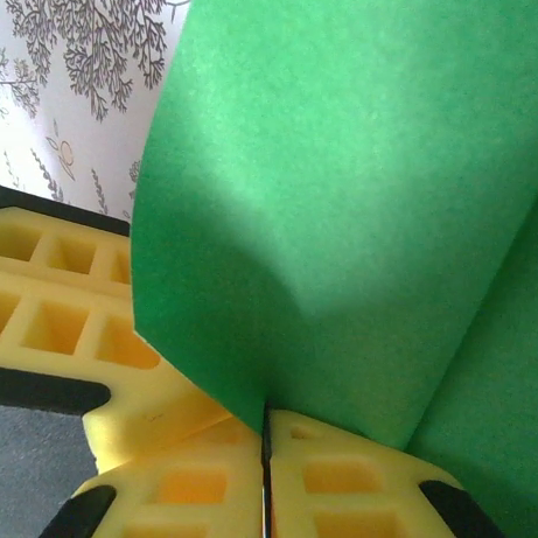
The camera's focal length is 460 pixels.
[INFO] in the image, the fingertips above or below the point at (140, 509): above
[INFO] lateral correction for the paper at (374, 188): right
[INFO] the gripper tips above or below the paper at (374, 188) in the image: below
